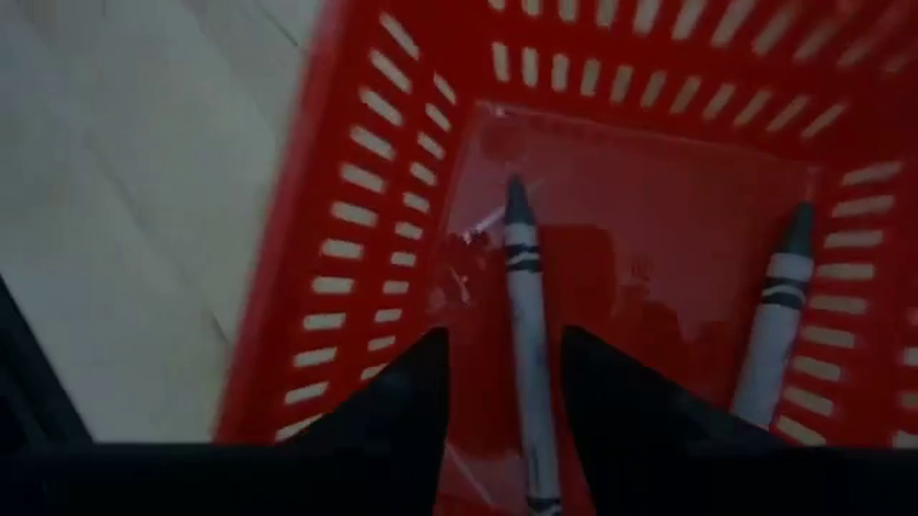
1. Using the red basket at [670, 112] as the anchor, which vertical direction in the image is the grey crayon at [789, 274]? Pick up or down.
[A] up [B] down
[B] down
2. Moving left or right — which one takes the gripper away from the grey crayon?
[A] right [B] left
[B] left
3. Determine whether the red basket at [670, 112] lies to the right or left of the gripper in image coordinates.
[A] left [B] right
[B] right
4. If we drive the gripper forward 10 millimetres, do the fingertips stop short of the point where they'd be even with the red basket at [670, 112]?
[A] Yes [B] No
[A] Yes
